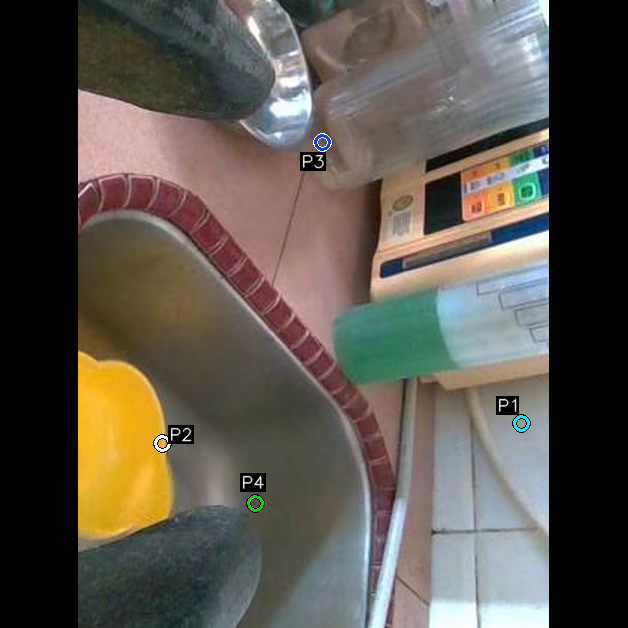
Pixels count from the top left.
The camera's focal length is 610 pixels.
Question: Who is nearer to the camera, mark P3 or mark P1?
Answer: Mark P3

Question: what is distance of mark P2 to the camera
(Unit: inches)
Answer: 17in

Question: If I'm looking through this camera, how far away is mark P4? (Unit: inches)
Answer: 19in

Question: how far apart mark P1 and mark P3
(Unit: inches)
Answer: 12in

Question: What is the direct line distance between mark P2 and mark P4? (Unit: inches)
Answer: 4in

